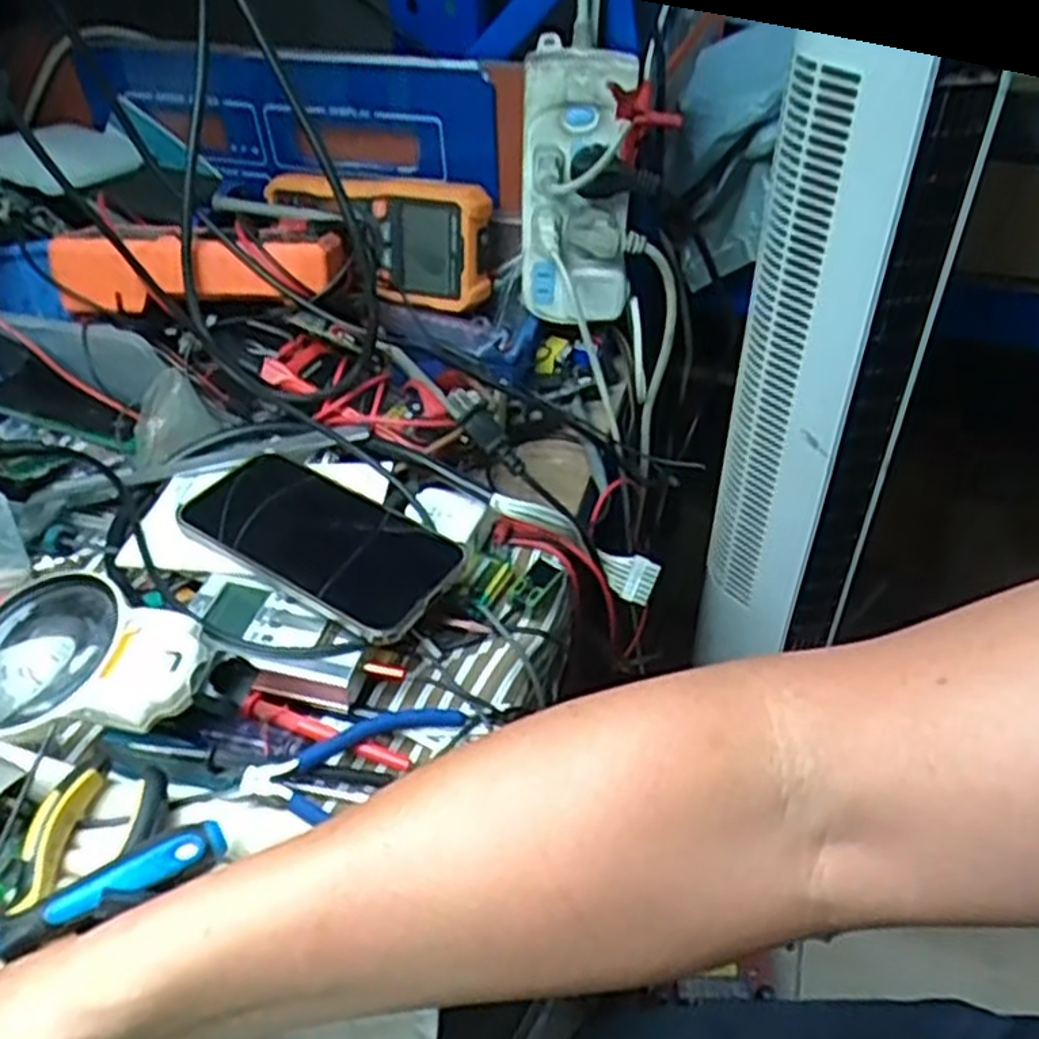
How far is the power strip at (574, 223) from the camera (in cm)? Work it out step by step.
Edges: (584, 49), (569, 326)
Physical size ≈ 19.0 cm
Size in the image = √((584 - 569)² + (326 - 49)²) = 277 px
Focal length ≈ 920 px
Depth = focal length × physical size / size in the image = 920 × 19.0 / 277 = 63.1 cm
